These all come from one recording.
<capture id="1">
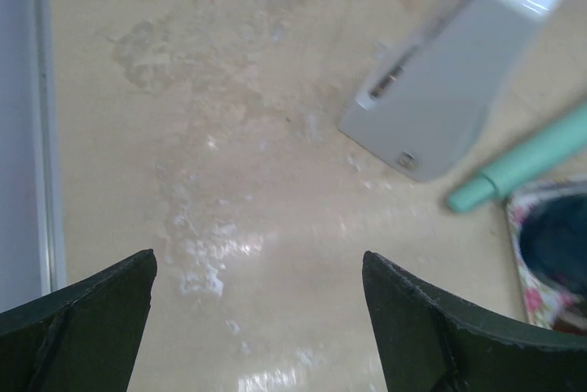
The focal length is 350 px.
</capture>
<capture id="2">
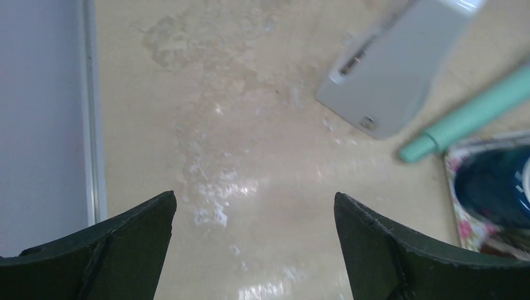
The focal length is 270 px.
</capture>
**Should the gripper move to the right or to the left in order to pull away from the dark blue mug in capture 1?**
Left.

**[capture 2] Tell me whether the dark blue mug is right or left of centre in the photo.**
Right.

